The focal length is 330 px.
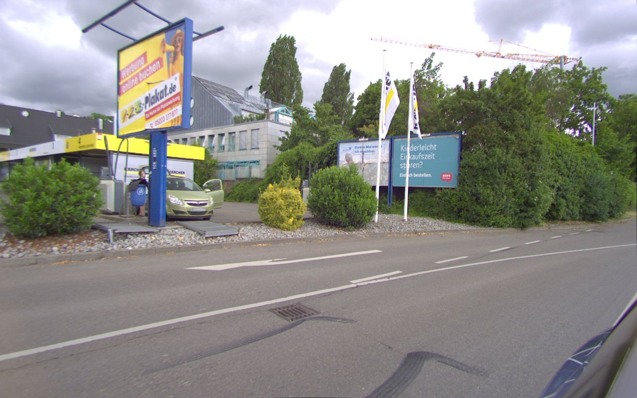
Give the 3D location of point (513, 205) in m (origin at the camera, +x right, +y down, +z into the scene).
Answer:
(9.41, 0.47, 15.59)

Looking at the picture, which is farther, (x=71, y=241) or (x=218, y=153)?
(x=218, y=153)

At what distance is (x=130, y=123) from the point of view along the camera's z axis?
32.6ft

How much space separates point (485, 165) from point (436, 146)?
2862 millimetres

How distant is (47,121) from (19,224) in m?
63.5

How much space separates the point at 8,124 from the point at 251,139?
42.7 meters

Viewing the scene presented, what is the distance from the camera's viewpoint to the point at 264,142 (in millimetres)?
31637

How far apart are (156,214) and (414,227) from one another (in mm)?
9567

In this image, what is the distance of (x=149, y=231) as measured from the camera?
321 inches

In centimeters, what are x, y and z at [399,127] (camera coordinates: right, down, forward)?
(511, -390, 1977)

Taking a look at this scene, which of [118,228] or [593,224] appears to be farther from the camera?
[593,224]

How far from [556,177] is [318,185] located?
45.4 ft

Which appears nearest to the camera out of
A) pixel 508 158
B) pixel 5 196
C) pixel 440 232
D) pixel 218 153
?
pixel 5 196

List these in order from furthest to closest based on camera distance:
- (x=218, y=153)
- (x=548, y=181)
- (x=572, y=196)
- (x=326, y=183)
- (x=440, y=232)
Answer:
(x=218, y=153) > (x=572, y=196) > (x=548, y=181) > (x=440, y=232) > (x=326, y=183)

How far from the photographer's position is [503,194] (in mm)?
15177

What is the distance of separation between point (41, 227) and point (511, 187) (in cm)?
1704

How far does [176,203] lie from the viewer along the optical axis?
10191 mm

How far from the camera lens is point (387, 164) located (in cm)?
1933

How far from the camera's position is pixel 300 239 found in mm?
9733

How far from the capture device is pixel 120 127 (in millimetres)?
10361

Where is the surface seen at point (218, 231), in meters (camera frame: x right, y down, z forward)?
(-2.53, 0.93, 8.74)

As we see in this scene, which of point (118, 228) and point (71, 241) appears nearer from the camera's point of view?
point (71, 241)

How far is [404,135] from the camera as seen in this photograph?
18674 mm
